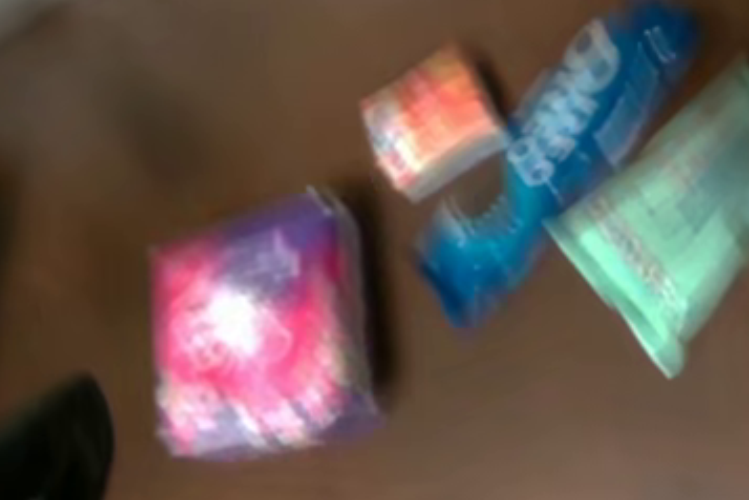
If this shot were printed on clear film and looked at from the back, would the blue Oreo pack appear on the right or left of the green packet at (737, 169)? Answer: Right
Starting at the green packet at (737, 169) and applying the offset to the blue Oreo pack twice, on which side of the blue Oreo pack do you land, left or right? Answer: Left
